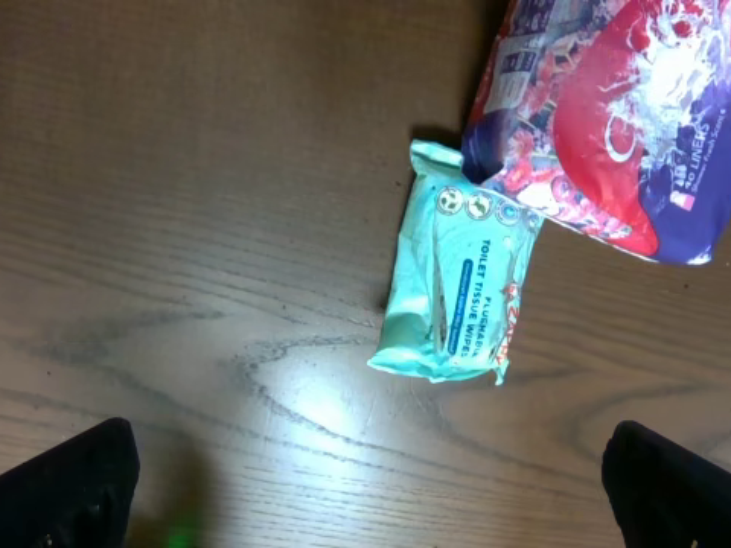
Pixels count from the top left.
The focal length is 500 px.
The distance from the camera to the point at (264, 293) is 0.281 m.
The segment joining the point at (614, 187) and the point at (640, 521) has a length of 0.156 m.
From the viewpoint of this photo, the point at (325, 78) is 0.254 m away.
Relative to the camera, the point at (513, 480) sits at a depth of 0.322 m.
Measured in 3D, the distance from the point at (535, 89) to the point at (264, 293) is 0.173 m.
